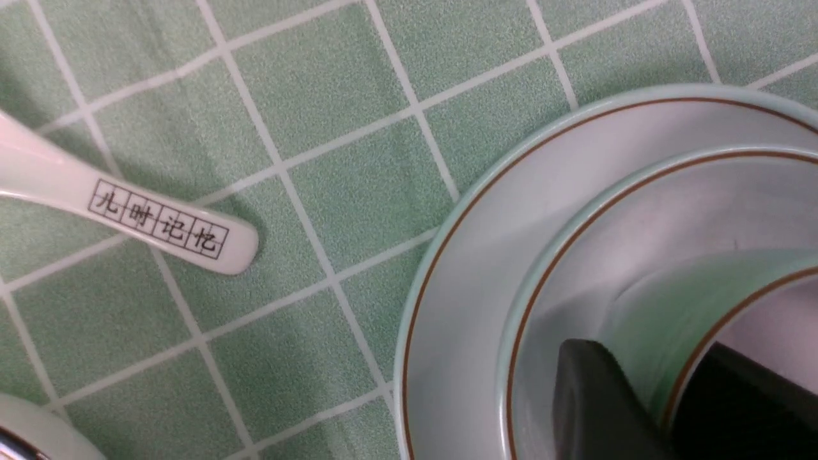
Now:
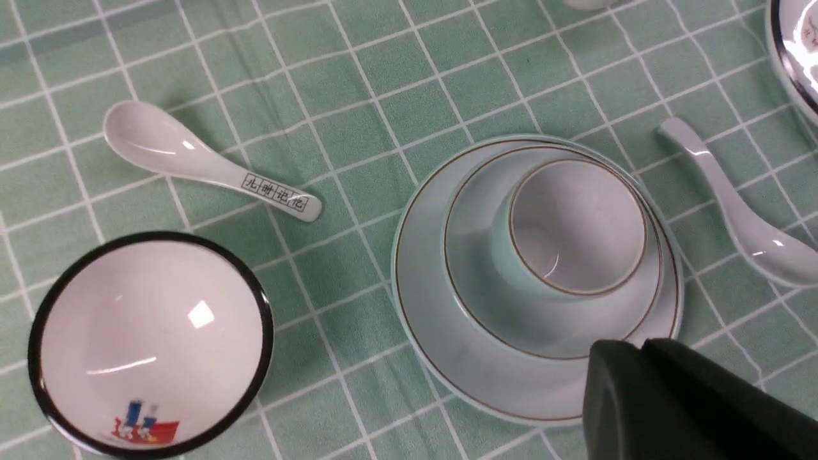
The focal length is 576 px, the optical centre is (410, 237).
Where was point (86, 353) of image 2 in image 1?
out of view
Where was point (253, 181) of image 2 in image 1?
[111, 198]
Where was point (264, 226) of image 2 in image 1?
[148, 280]
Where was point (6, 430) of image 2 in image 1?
out of view
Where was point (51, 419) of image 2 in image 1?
out of view
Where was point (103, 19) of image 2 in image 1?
out of view
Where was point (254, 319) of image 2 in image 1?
out of view
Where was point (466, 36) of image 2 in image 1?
out of view
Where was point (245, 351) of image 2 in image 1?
out of view
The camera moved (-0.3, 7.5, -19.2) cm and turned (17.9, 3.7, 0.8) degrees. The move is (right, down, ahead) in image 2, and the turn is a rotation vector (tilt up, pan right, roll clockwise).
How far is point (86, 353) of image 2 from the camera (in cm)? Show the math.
Same point in image 1: out of view, so can't triangulate
Depth by eye ≈ 28.6 cm
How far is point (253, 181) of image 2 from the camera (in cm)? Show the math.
Same point in image 1: (111, 198)
Lens distortion: small
Without the rotation = (111, 198) rotated by (-17.9, -3.7, -0.8) degrees = (53, 388)
Disparity in y = 388 − 181 = 207 px
Pixels from centre = 388 − 237 = 151 px
Depth = (focal length × move down − pixels from centre × move ahead) / disparity = (576 × 7.5 − 151 × (-19.2)) / 207 = (4320 − (-2899.2)) / 207 = 7219.2 / 207 = 34.9 cm
